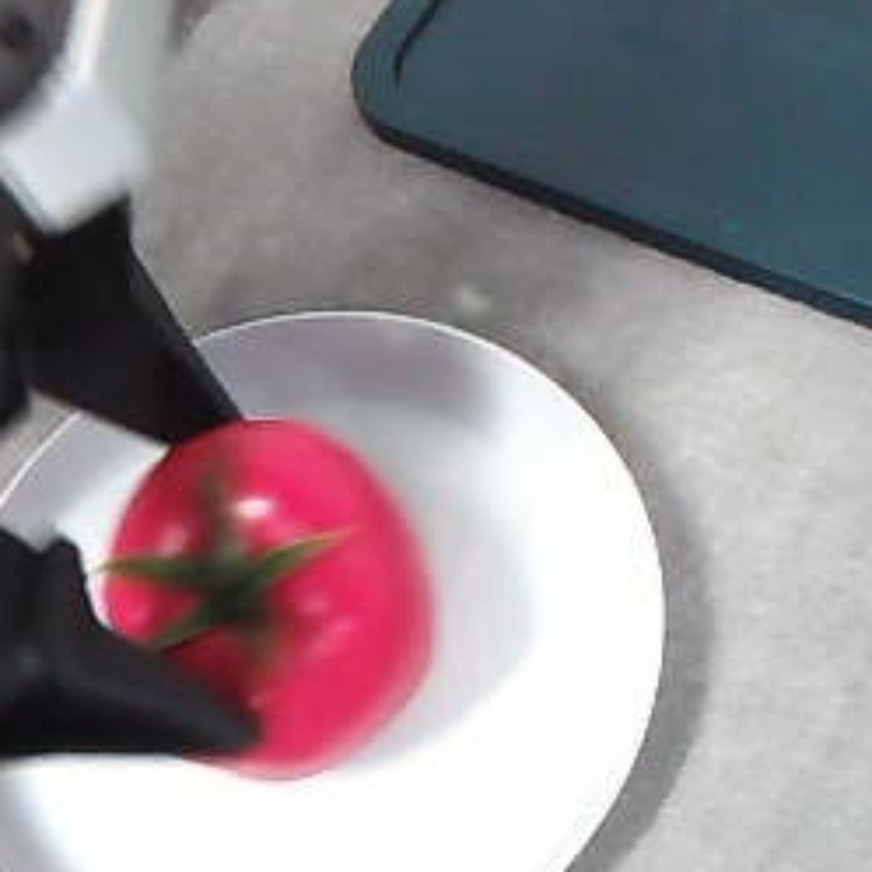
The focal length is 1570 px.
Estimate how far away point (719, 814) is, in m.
0.361
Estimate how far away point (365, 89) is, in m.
0.463
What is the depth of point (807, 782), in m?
0.358
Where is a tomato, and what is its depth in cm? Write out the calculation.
Location: (264, 562)
Edge pixels: (168, 453), (381, 727)
Span in pixels = sqrt((381 - 168)^2 + (727 - 453)^2) = 347 px
True span ≈ 8.0 cm
Depth = focal length * true span / span in pixels = 1570 * 8.0 / 347 = 36.2 cm
